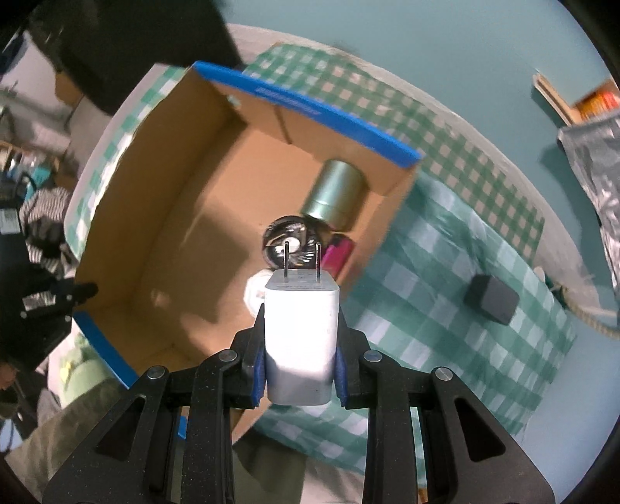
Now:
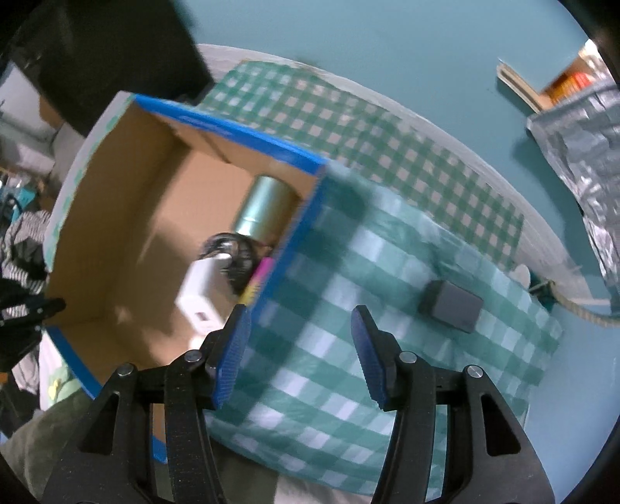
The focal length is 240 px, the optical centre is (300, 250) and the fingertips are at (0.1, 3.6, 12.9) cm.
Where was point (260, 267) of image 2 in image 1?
[328, 253]
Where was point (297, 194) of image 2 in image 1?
[366, 181]
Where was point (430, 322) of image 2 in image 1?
[472, 313]
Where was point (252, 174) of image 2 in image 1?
[320, 158]
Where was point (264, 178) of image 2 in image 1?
[336, 163]
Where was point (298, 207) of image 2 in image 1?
[369, 195]
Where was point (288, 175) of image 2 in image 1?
[365, 162]
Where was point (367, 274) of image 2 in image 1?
[423, 264]
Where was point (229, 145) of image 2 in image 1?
[309, 124]
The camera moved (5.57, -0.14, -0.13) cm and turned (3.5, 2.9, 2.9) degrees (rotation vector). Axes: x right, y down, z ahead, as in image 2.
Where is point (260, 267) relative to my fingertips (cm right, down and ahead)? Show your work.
In image 1: (328, 253)
Lens distortion: small
Corrected for the turn = (328, 253) rotated by (-3.5, -2.9, -2.9) degrees = (316, 267)
Parallax in x = 316 - 260 = 56 px
Pixels from centre = 316 - 300 = 16 px
Depth = (focal length * move right - pixels from centre * move ahead) / parallax = (240 * 5.57 - 16 * (-0.13)) / 56 = (1336.8 - (-2.08)) / 56 = 1338.88 / 56 = 23.9 cm
Right of the camera = (x - centre x) * depth / focal length = (260 - 300) * 23.9 / 240 = -4.0 cm
Down from the camera = (y - centre y) * depth / focal length = (267 - 250) * 23.9 / 240 = 1.7 cm
Offset = (right, down, depth) - fingertips = (-4.0, 1.7, 23.9) - (0.1, 3.6, 12.9) = (-4.1, -1.9, 11.0) cm
Between the fingers? no
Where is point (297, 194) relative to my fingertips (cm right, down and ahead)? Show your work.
In image 1: (366, 181)
Lens distortion: too large to triangulate
Depth ≈ 24.0 cm
Right of the camera ≈ -0.3 cm
Down from the camera ≈ -5.8 cm
Offset = (right, down, depth) - fingertips = (-0.3, -5.8, 24.0) - (0.1, 3.6, 12.9) = (-0.4, -9.4, 11.1) cm
Between the fingers? no
